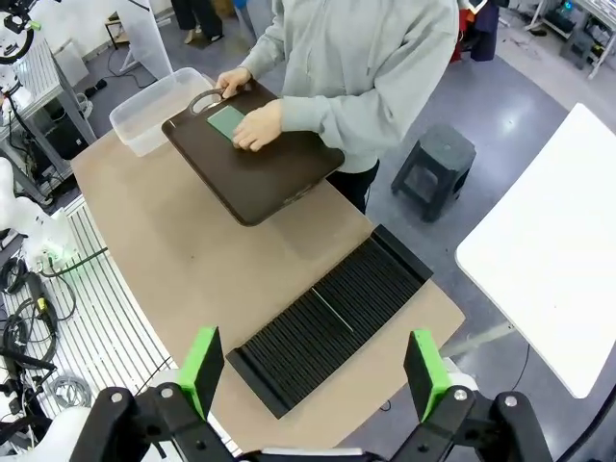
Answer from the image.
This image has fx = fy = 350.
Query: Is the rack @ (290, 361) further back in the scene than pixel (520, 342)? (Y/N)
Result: N
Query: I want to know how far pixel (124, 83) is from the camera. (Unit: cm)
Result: 246.0 cm
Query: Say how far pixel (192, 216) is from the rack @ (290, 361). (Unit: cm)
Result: 46.3 cm
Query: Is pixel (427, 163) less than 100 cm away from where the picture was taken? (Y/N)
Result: N
